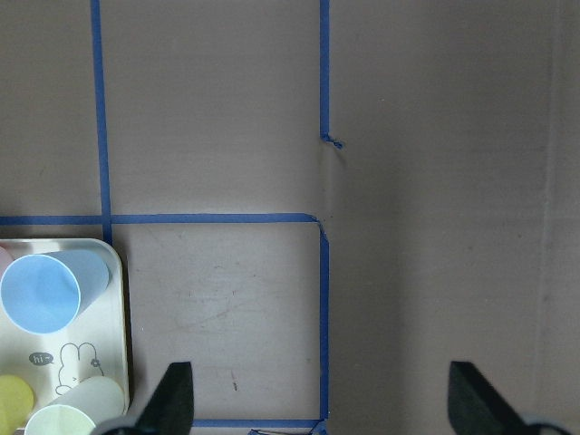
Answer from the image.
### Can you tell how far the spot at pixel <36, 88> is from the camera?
The spot at pixel <36, 88> sits about 442 millimetres away.

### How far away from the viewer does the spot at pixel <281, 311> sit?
It's about 466 millimetres away.

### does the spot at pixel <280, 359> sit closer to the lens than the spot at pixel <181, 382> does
No

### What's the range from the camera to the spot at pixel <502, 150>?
443 millimetres from the camera.

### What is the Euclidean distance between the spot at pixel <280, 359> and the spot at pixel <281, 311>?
~56 millimetres

